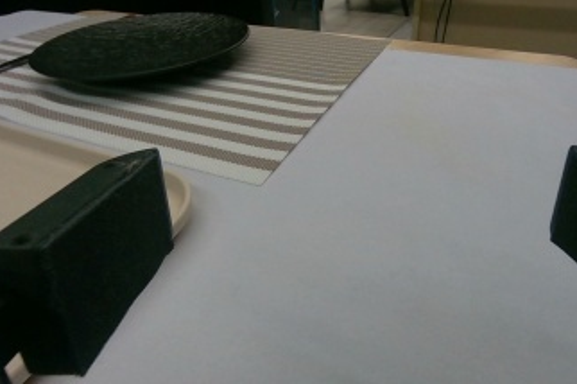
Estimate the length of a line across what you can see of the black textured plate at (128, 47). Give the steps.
Physical span ≈ 20.2 cm
Opposite edges: (31, 65), (248, 27)
Span in pixels = √((248 - 31)² + (65 - 27)²) = 220 px
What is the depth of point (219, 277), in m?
0.176
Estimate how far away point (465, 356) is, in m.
0.142
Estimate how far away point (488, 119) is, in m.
0.289
